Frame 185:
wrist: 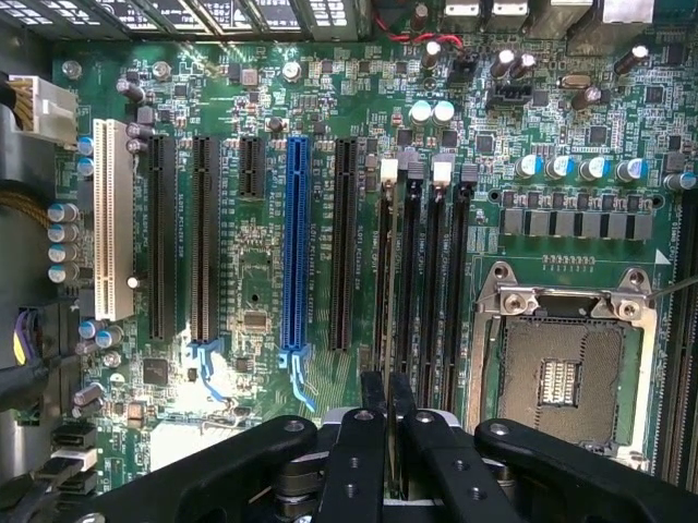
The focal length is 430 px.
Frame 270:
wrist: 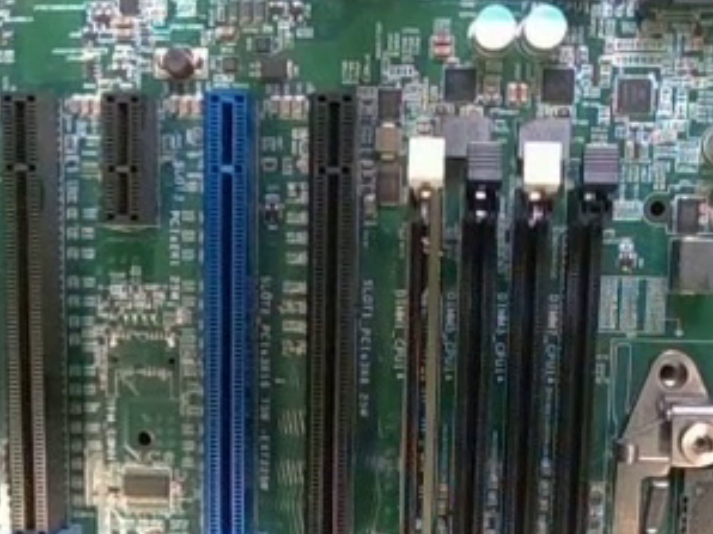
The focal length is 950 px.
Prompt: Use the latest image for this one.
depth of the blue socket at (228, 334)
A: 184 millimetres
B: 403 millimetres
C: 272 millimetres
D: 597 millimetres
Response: A

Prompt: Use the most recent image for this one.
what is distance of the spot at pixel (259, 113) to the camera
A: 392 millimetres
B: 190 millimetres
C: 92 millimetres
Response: B

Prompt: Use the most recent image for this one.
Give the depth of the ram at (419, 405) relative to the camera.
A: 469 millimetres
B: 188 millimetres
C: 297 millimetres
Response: B

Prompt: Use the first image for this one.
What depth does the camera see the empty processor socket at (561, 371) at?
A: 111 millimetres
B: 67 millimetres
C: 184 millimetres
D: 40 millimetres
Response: C

